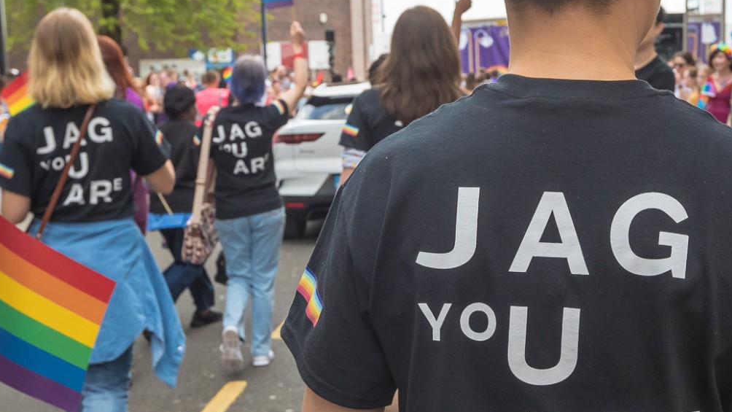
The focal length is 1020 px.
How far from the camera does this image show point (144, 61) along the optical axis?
57.8 meters

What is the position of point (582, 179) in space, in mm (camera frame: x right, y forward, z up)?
(275, 1280, 34)

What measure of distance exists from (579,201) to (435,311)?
0.79 ft

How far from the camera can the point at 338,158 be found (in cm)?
1147

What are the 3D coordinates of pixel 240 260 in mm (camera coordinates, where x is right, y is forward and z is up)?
(-803, 6688, -351)

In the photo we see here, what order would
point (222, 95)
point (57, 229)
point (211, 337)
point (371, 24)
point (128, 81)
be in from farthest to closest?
1. point (371, 24)
2. point (222, 95)
3. point (211, 337)
4. point (128, 81)
5. point (57, 229)

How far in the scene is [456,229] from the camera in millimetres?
1320

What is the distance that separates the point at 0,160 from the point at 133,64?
50.7m

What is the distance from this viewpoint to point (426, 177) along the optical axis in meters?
1.34

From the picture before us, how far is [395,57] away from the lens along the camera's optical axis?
466cm

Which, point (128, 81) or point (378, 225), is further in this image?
point (128, 81)

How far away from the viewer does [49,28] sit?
4.16 meters

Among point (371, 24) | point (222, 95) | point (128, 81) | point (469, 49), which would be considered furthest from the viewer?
point (371, 24)

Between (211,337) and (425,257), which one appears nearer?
(425,257)

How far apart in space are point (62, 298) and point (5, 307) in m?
0.19

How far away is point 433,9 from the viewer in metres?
4.66

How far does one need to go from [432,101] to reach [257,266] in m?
2.47

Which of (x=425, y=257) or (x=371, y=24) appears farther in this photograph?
(x=371, y=24)

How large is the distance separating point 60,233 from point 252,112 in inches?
97.0

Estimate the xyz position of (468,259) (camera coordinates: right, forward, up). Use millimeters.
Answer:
(133, 1315, -70)

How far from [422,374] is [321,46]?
45.1 meters

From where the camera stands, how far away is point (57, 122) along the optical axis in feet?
13.9

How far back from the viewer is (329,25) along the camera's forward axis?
62.8m
